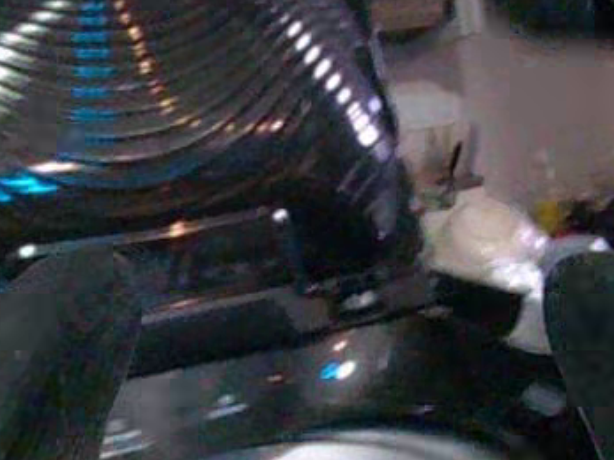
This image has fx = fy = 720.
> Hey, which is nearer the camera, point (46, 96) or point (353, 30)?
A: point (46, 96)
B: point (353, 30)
A
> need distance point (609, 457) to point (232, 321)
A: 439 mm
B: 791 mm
A
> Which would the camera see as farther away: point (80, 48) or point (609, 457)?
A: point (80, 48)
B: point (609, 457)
A
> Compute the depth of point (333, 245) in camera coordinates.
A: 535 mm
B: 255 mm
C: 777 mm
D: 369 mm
A
